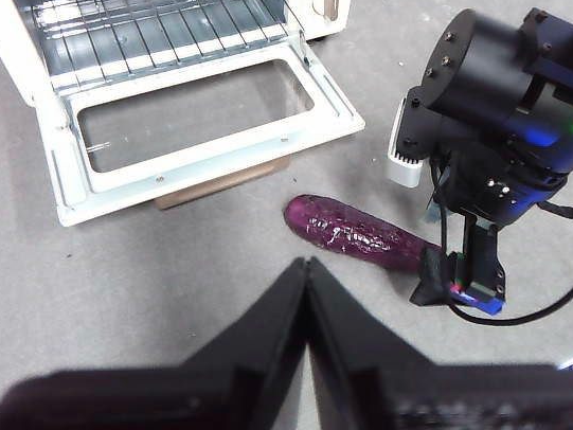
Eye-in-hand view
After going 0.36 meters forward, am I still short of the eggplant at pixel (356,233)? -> No
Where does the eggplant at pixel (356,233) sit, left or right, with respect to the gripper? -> From what I can see, right.
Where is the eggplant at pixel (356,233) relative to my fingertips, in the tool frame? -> It's 0.045 meters to the right, 0.131 meters down and 0.286 meters forward in the gripper's frame.
